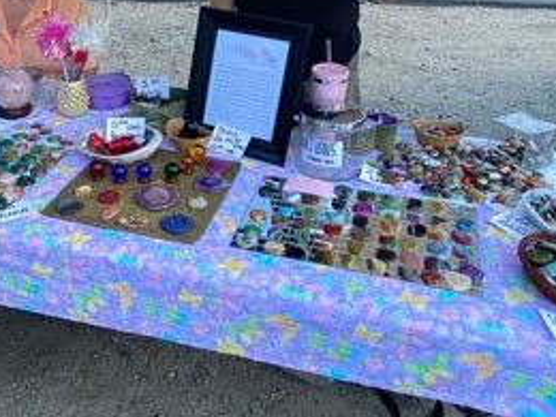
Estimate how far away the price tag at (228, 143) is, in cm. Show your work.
Endpoints: (208, 138), (246, 150)
Real size ~ 10.1 cm
Size in the image = sqrt((246 - 208)**2 + (150 - 138)**2) = 40 px
Focal length ~ 640 px
Depth = focal length * real size / size in the image = 640 * 10.1 / 40 = 161.6 cm
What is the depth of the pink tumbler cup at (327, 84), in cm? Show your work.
Endpoints: (329, 62), (329, 113)
Real size ~ 12.5 cm
Size in the image = 113 - 62 = 51 px
Depth = focal length * real size / size in the image = 640 * 12.5 / 51 = 156.9 cm
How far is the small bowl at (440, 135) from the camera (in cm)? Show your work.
Endpoints: (411, 127), (462, 136)
Real size ~ 14.1 cm
Size in the image = sqrt((462 - 411)**2 + (136 - 127)**2) = 52 px
Depth = focal length * real size / size in the image = 640 * 14.1 / 52 = 173.5 cm
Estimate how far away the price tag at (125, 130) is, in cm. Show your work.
Endpoints: (105, 130), (146, 130)
Real size ~ 10.7 cm
Size in the image = 146 - 105 = 41 px
Depth = focal length * real size / size in the image = 640 * 10.7 / 41 = 167.0 cm
